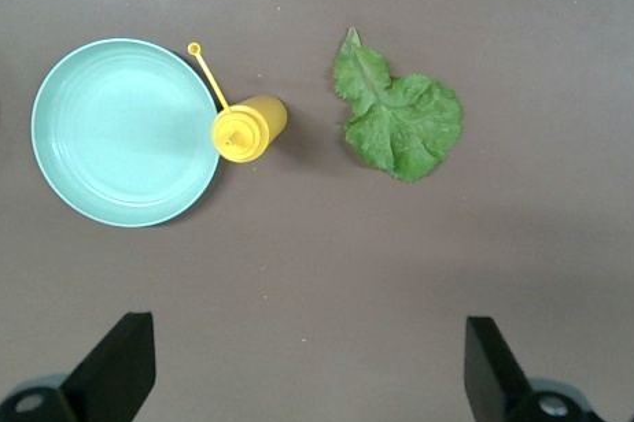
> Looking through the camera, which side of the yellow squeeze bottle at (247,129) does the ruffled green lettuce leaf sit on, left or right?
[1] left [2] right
2
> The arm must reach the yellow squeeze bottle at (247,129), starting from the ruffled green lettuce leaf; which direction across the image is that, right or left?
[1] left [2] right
1
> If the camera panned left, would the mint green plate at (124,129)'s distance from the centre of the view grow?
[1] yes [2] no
2
